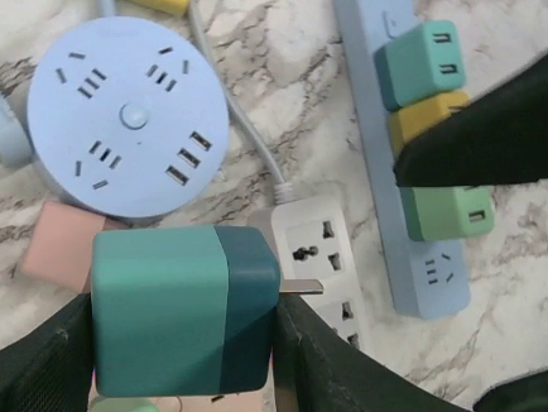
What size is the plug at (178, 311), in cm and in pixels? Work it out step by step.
Actual size ≈ 4.4 cm
Opposite edges: (93, 313), (275, 309)
Apparent size = √((275 − 93)² + (313 − 309)²) = 182 px
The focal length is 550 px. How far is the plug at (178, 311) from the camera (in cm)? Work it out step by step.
Depth = focal length × actual size / apparent size = 550 × 4.4 / 182 = 13.3 cm
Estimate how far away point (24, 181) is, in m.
0.29
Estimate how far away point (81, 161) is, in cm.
27.7
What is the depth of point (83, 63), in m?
0.28
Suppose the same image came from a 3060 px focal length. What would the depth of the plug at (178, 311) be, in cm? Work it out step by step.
Depth = focal length × actual size / apparent size = 3060 × 4.4 / 182 = 74.0 cm
